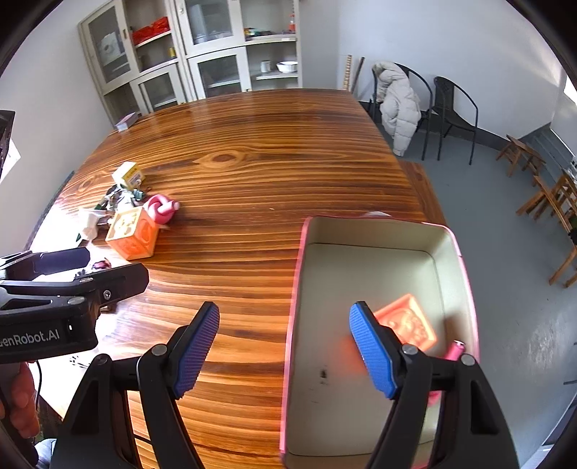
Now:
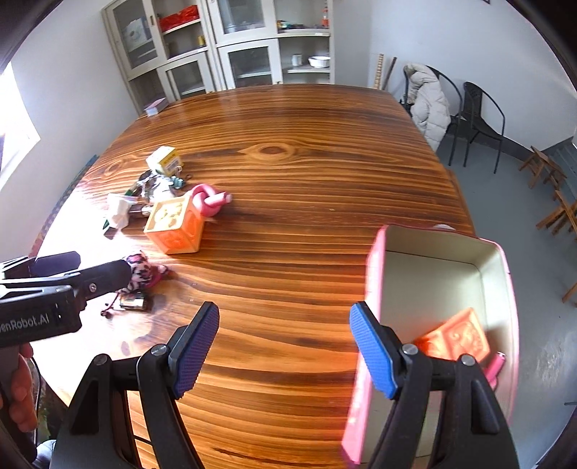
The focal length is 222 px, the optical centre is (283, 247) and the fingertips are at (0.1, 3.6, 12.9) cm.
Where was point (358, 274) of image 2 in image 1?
[294, 268]
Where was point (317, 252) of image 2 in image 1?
[255, 250]
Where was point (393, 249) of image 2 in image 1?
[323, 241]
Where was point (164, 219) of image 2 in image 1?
[121, 228]
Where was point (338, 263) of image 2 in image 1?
[274, 259]
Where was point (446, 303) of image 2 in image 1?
[392, 292]
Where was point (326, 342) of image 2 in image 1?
[262, 333]
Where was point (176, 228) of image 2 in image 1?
[130, 235]
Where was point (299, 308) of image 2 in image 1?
[236, 302]
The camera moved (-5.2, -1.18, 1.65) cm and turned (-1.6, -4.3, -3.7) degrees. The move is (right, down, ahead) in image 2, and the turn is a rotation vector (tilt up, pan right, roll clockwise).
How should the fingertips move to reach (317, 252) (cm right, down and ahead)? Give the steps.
In image 1: (255, 250)
Lens distortion: small
Corrected for the turn = (255, 250) rotated by (1.6, 4.3, 3.7) degrees = (272, 243)
Parallax in x = 272 - 317 = -45 px
Pixels from centre = 272 - 283 = -11 px
Depth = (focal length * move right - pixels from centre * move ahead) / parallax = (222 * (-5.2) - (-11) * 1.65) / (-45) = (-1154.4 - (-18.15)) / (-45) = -1136.25 / (-45) = 25.2 cm
Right of the camera = (x - centre x) * depth / focal length = (317 - 283) * 25.2 / 222 = 3.9 cm
Down from the camera = (y - centre y) * depth / focal length = (252 - 247) * 25.2 / 222 = 0.6 cm
From the fingertips = (right, down, depth) - fingertips = (3.9, 0.6, 25.2) - (0.1, 3.6, 12.9) = (3.8, -3.0, 12.3) cm
Would the fingertips close on that exact spot? no
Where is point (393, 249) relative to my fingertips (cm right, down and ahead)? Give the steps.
In image 1: (323, 241)
Lens distortion: too large to triangulate
Depth ≈ 23.3 cm
Right of the camera ≈ 12.6 cm
Down from the camera ≈ 0.2 cm
From the fingertips = (right, down, depth) - fingertips = (12.6, 0.2, 23.3) - (0.1, 3.6, 12.9) = (12.5, -3.4, 10.4) cm
Would the fingertips close on that exact spot? no
